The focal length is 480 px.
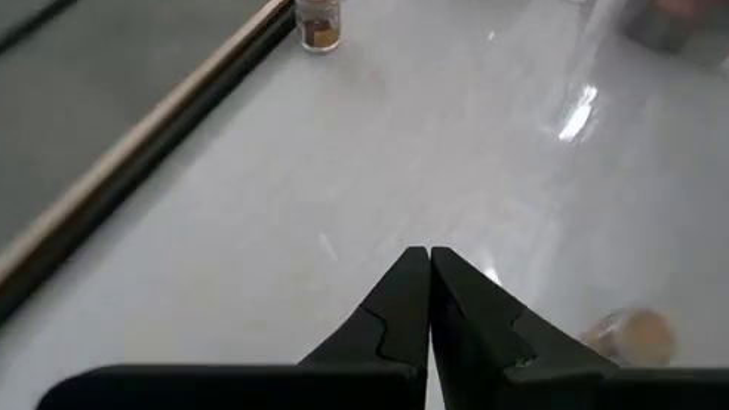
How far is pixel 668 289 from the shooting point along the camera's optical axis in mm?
358

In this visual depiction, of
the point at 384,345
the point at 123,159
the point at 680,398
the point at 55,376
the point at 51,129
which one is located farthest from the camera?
the point at 51,129

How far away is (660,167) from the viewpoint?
0.409 m

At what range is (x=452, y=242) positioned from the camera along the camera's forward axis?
37.4 centimetres

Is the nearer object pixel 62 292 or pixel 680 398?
pixel 680 398

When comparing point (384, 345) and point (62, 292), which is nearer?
point (384, 345)

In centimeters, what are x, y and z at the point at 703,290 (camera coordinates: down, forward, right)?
(6.7, 35.8, 26.2)

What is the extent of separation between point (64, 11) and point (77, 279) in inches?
67.83

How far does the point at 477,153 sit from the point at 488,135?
0.023 metres

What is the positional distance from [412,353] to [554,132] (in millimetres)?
409

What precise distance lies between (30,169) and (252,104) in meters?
1.262

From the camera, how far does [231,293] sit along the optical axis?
35.2 cm

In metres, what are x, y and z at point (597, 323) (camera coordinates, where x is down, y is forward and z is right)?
(0.083, 0.329, 0.163)

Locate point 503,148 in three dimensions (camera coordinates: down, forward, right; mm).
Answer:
(-50, 415, 122)

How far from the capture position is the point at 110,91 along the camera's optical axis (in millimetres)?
1517

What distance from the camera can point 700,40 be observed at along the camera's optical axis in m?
0.454

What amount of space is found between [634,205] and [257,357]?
323 mm

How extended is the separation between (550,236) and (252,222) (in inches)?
9.26

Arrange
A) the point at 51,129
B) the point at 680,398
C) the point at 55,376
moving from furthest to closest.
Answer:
the point at 51,129 → the point at 55,376 → the point at 680,398

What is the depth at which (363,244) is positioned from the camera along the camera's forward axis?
371 mm

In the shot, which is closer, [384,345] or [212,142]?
[384,345]

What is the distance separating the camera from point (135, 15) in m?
1.678

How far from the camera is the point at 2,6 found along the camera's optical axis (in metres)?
1.676
